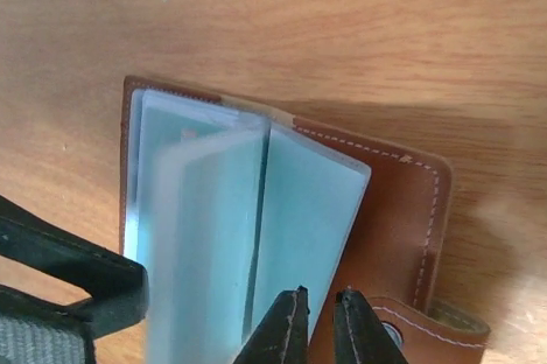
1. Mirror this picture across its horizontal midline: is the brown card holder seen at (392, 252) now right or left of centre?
Right.
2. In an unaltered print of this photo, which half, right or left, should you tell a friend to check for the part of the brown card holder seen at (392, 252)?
Right.
